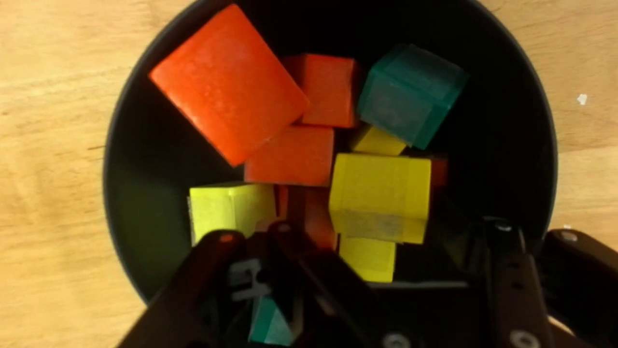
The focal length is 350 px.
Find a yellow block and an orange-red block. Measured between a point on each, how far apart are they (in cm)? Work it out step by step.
Yellow block: pixel (378, 203), depth ≈ 14.0 cm
Orange-red block: pixel (222, 78), depth ≈ 12.8 cm
Offset in the image plane ≈ 7.5 cm
Depth offset = 14.0 - 12.8 = 1.2 cm
Straight-line distance = sqrt(offset in the image plane^2 + depth offset^2) = sqrt(7.5^2 + 1.2^2) = 7.6 cm
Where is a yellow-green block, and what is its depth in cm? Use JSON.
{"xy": [368, 254], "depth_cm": 16.8}
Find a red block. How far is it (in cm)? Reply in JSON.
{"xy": [292, 161], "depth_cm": 14.8}
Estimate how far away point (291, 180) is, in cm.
14.9
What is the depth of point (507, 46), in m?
0.123
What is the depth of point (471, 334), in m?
0.080
